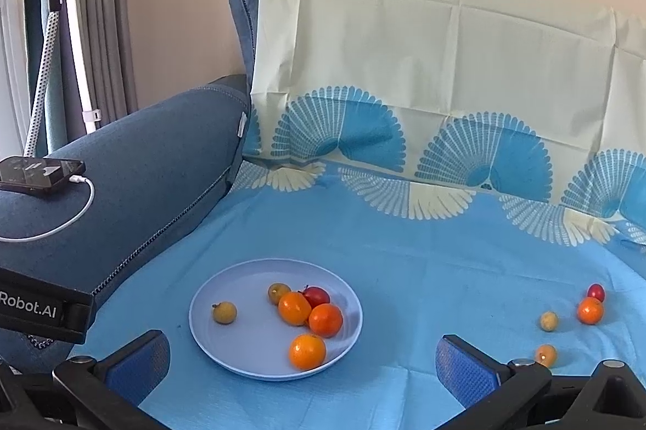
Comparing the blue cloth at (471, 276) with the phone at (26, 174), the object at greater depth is the blue cloth.
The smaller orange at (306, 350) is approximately 0.038 m in width.
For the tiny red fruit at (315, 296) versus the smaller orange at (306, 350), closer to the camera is the smaller orange.
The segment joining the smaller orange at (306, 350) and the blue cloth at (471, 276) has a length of 0.288 m.
